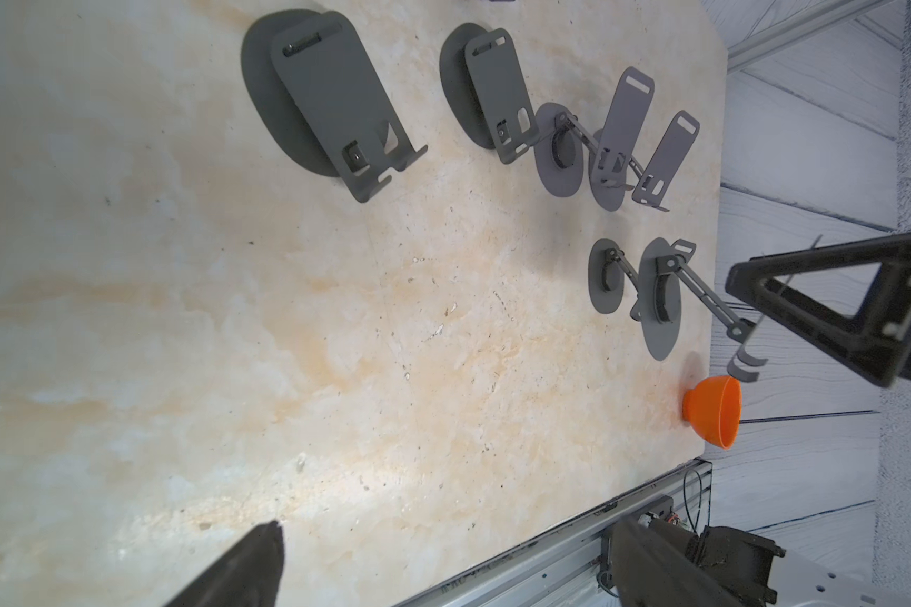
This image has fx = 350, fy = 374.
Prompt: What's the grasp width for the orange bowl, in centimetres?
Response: The orange bowl measures 9.3cm across.

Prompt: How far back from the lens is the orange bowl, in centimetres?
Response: The depth of the orange bowl is 53.9cm.

